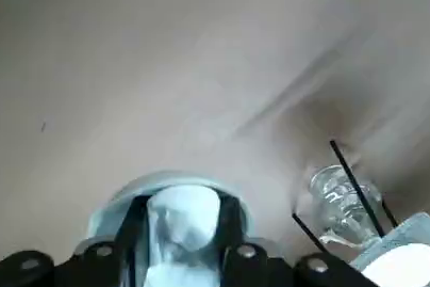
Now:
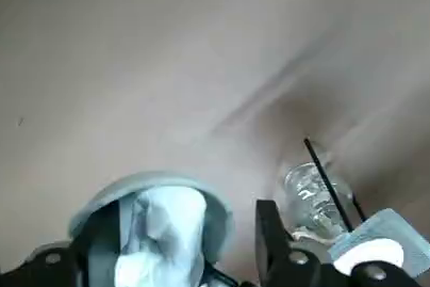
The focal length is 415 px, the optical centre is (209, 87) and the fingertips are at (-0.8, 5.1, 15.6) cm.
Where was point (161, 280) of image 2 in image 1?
[191, 285]
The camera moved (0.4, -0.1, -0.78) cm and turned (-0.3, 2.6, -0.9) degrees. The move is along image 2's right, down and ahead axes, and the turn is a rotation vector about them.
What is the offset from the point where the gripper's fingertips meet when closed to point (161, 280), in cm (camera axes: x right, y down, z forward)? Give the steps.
Same point in image 1: (191, 285)
Lens distortion: small
Corrected for the turn = (191, 285) rotated by (0.3, -2.6, 0.9) degrees = (169, 283)
Parallax in x = 169 - 161 = 8 px, too small to triangulate
Depth by eye ≈ 15.1 cm
Right of the camera = (x - centre x) · depth / focal length = (161 - 209) · 15.1 / 415 = -1.7 cm
Down from the camera = (y - centre y) · depth / focal length = (280 - 87) · 15.1 / 415 = 7.0 cm
From the fingertips = (right, down, depth) - fingertips = (-1.7, 7.0, 15.1) - (-0.8, 5.1, 15.6) = (-0.9, 1.9, -0.5) cm
Between the fingers? no
